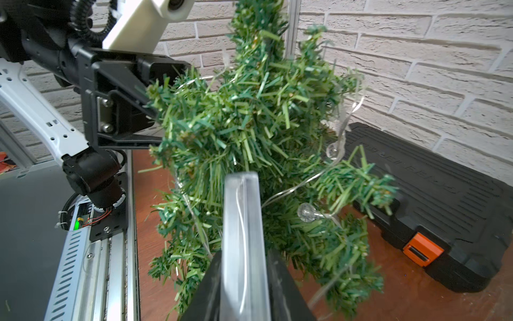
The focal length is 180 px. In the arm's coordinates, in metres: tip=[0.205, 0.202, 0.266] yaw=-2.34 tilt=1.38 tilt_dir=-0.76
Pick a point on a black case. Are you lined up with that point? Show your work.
Black case: pixel (453, 204)
Where the gripper would land if it went straight down: below the image
Offset right in the image ≈ 0.371 m
Offset up in the image ≈ 0.171 m
Image right, in the arm's axes = (cos(yaw), sin(yaw)) = (cos(-2.34), sin(-2.34)) = (-0.696, -0.718)
Image up, in the arm's axes = (-sin(yaw), cos(yaw)) = (0.718, -0.696)
Move = offset right × image right + offset up × image up = 0.371 × (-0.696, -0.718) + 0.171 × (0.718, -0.696) = (-0.135, -0.385) m
New position = tip + move = (0.205, 0.202) + (-0.135, -0.385) = (0.070, -0.183) m
Length of the move = √((-0.135)² + (-0.385)²) = 0.408 m
Lined up (within 0.02 m)? 0.408 ≥ 0.02, so no
